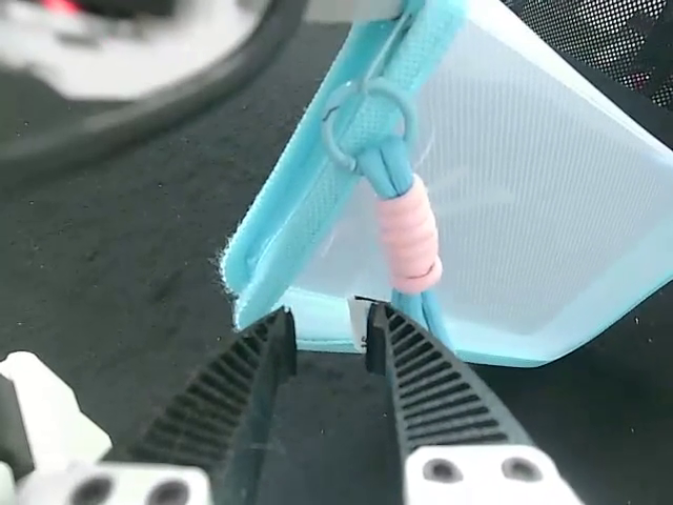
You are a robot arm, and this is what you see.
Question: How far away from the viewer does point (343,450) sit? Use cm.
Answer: 23.7 cm.

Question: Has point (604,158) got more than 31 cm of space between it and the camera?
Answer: No.

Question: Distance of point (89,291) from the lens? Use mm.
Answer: 290 mm.

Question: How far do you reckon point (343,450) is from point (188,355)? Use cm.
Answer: 9.9 cm.

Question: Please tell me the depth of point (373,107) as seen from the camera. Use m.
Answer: 0.119 m.

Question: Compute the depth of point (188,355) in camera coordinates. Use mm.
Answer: 266 mm.

